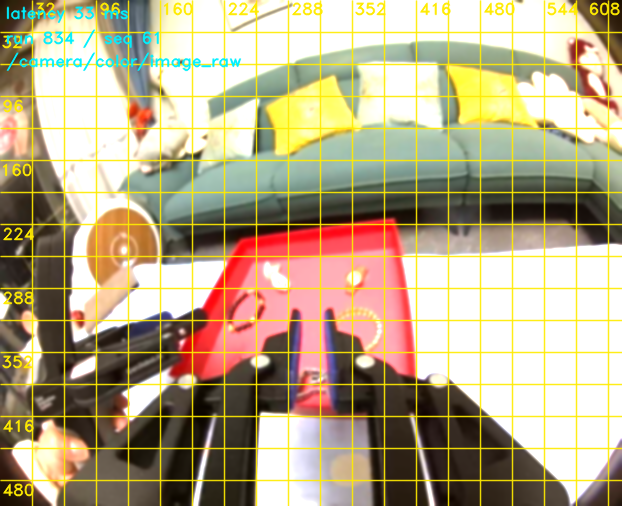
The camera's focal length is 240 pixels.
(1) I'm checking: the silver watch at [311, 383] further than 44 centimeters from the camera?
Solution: No.
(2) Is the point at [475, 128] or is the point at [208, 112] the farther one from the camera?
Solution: The point at [208, 112].
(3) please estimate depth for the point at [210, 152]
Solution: 124.1 centimeters.
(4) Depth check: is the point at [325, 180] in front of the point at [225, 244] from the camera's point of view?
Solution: Yes.
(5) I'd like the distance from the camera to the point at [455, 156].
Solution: 64.3 centimeters.
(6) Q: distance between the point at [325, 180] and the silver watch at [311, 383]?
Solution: 70.0 centimeters.
